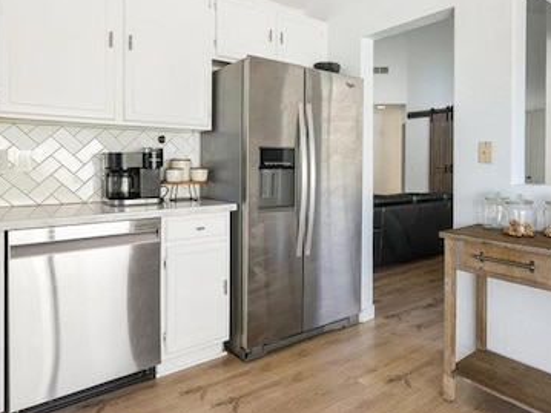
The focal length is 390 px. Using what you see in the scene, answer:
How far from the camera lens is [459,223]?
2.30 m

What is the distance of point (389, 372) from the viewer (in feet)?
7.73

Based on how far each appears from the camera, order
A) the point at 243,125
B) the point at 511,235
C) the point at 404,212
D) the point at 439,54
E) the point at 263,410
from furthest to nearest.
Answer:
the point at 439,54 → the point at 404,212 → the point at 243,125 → the point at 263,410 → the point at 511,235

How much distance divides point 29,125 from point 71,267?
1009mm

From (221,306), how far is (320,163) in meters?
1.13

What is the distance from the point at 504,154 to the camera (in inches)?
80.0

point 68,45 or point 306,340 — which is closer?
point 68,45

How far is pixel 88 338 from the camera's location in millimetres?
2226

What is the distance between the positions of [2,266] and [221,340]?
1.22 meters

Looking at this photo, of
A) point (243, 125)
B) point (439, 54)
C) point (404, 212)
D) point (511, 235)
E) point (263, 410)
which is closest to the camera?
point (511, 235)

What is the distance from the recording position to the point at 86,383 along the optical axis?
2.24 m

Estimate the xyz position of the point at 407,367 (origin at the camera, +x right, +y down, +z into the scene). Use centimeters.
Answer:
(82, 97, 239)

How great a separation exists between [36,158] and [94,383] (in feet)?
4.38

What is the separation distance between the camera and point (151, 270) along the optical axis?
236 cm

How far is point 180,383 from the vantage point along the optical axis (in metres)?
2.42

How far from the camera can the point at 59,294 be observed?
2.14m

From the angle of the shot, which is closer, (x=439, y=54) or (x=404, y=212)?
(x=404, y=212)

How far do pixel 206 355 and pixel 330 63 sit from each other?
2254 mm

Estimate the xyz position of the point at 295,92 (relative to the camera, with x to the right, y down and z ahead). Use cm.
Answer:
(16, -77, 260)

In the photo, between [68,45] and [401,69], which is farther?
[401,69]

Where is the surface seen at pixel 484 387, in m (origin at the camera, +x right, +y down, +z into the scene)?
(1.02, 0.87, 1.85)

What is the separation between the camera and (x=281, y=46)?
3052mm

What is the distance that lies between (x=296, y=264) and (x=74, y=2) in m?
2.04
